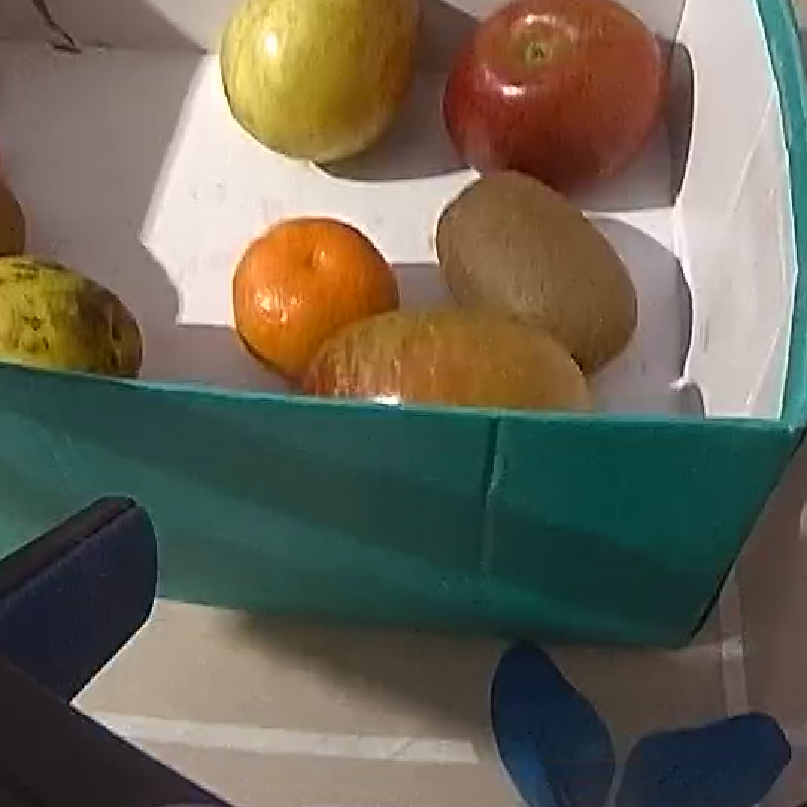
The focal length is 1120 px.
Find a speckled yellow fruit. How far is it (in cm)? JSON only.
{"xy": [24, 328], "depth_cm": 24.6}
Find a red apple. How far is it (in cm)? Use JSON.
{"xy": [554, 87], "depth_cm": 33.0}
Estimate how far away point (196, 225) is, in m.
0.342
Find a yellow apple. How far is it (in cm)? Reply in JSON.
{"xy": [318, 60], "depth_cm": 32.4}
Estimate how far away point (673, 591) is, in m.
0.235
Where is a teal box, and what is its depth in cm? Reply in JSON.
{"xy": [263, 504], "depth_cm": 21.0}
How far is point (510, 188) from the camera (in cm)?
31.7
